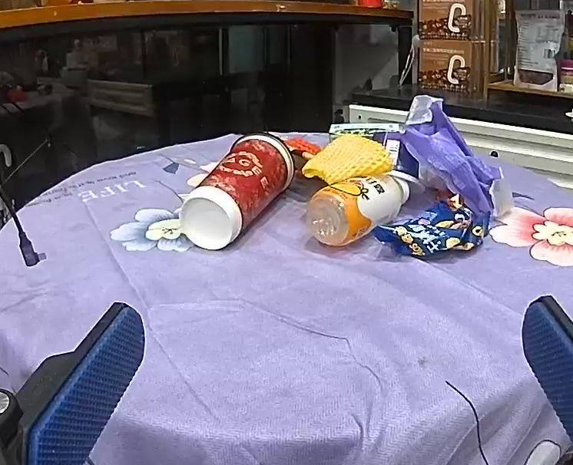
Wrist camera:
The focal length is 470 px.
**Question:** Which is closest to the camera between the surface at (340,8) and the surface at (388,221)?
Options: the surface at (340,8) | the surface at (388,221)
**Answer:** the surface at (388,221)

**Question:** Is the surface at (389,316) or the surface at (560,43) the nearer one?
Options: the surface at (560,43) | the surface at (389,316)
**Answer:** the surface at (389,316)

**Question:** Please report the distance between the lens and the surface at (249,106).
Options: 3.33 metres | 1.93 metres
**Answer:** 1.93 metres

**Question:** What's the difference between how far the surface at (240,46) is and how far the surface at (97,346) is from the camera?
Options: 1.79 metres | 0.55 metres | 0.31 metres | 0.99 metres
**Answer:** 1.79 metres

